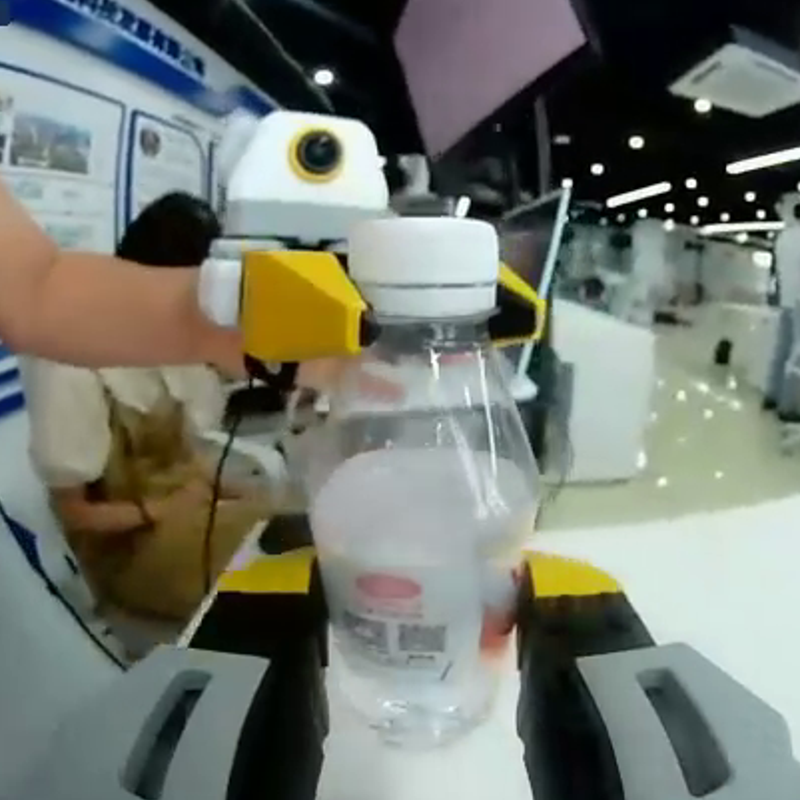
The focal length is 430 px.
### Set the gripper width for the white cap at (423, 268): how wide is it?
Maybe 0.018m.

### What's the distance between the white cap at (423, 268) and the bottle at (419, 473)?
About 0.039m apart.

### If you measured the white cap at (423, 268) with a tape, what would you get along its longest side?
Probably 0.030m.

